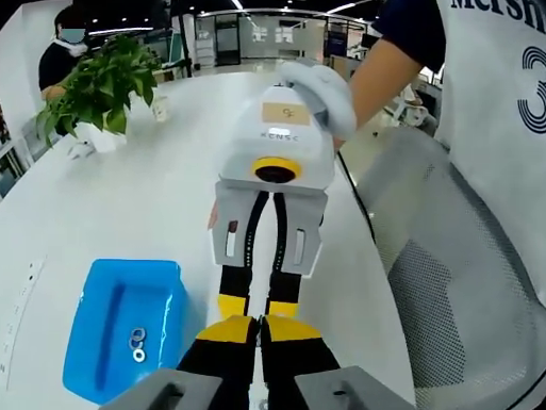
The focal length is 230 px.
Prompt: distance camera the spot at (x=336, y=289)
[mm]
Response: Around 256 mm.

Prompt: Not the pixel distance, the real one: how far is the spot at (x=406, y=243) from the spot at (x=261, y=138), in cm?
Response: Around 29.7 cm.

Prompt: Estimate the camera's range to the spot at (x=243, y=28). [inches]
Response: Around 192.7 in.

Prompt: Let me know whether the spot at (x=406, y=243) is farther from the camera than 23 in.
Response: Nope.

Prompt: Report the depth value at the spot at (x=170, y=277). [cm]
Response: Around 22.5 cm.

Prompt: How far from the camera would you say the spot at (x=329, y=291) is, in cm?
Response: Around 25.3 cm.

